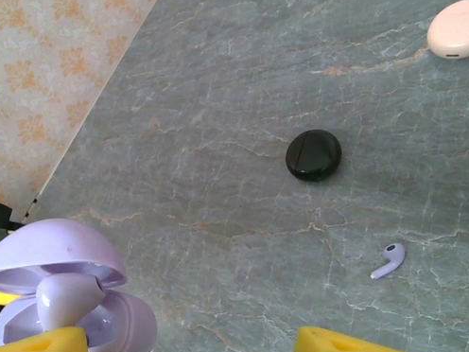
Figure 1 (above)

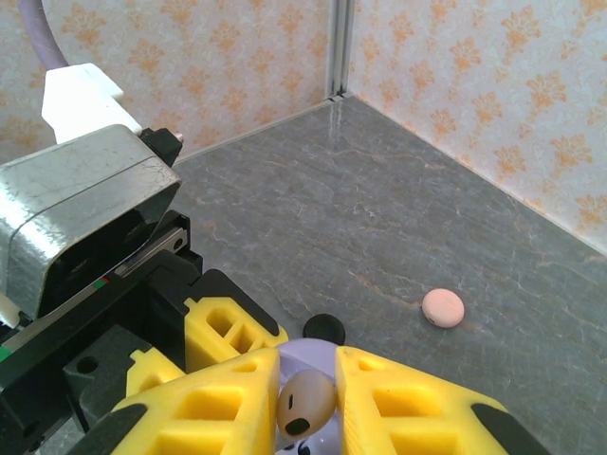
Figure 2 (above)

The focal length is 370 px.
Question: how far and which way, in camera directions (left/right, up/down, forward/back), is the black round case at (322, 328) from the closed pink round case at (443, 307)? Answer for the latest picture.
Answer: left by 14.7 cm; down by 1.9 cm; back by 1.9 cm

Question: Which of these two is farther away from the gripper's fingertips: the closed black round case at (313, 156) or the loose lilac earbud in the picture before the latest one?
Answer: the closed black round case

